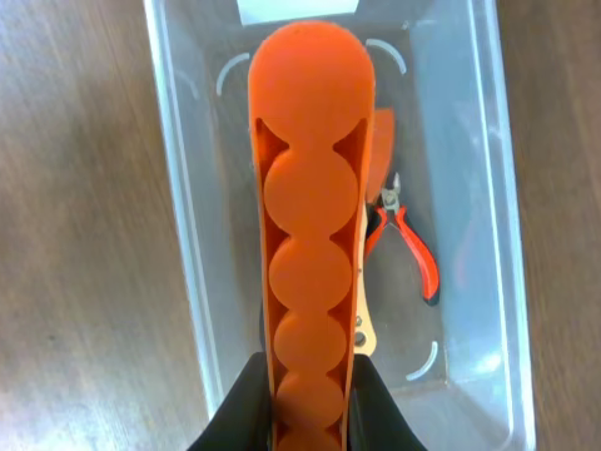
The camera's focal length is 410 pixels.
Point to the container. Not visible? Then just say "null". (222, 263)
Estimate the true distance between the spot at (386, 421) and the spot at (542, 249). It comes to 33.6 centimeters.
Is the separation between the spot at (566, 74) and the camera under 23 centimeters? No
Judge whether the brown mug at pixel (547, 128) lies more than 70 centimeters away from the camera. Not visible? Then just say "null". null
